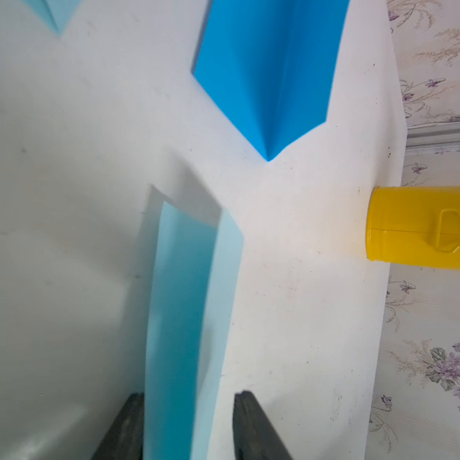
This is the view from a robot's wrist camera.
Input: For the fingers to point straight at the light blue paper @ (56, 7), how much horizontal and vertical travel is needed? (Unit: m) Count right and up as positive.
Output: -0.033, 0.104
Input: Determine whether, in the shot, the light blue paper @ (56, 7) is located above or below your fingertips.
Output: Above.
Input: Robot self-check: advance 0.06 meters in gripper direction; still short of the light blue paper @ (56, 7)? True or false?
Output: False.
